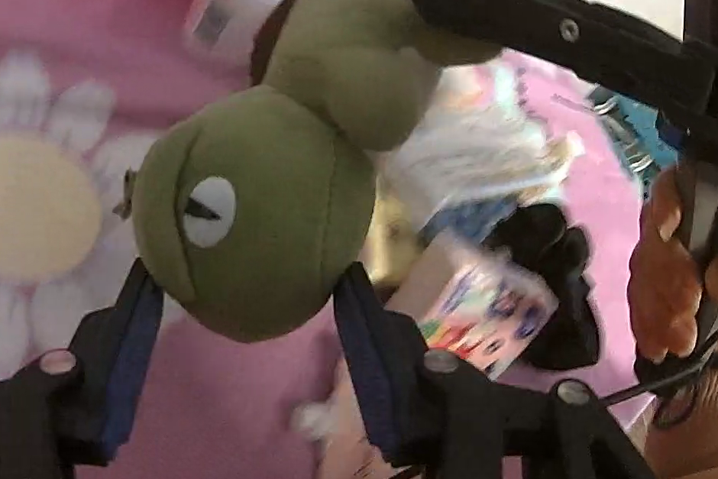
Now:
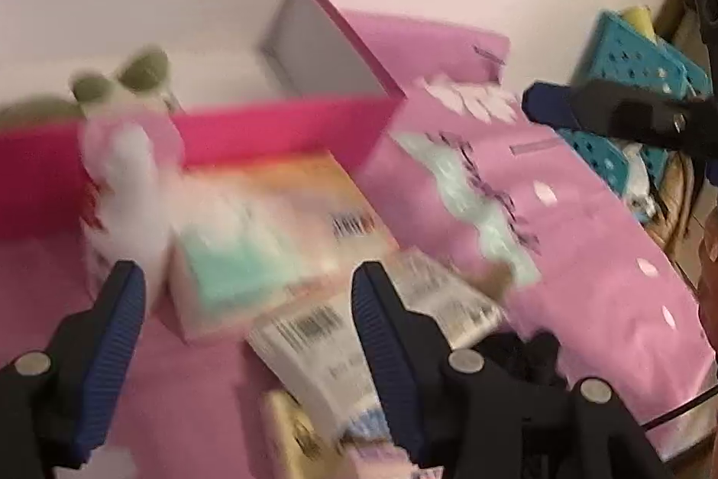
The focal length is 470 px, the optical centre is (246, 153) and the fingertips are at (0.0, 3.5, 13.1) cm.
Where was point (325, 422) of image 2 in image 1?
[418, 208]
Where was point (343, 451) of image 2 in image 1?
[428, 244]
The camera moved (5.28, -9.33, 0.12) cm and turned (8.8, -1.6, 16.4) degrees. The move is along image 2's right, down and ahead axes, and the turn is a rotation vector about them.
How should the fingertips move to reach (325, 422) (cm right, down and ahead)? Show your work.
Match in image 1: (418, 208)
Lens distortion: too large to triangulate
Depth by eye ≈ 19.0 cm
Right of the camera ≈ 3.7 cm
Down from the camera ≈ 12.5 cm
From the fingertips = (right, down, depth) − fingertips = (3.7, 12.5, 19.0) − (0.0, 3.5, 13.1) = (3.7, 9.0, 5.9) cm
Would closing now pinch that exact spot? no
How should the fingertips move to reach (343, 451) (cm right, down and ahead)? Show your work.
Match in image 1: (428, 244)
Lens distortion: too large to triangulate
Depth by eye ≈ 18.9 cm
Right of the camera ≈ 4.7 cm
Down from the camera ≈ 14.3 cm
From the fingertips = (right, down, depth) − fingertips = (4.7, 14.3, 18.9) − (0.0, 3.5, 13.1) = (4.7, 10.8, 5.8) cm
Would closing now pinch that exact spot? no
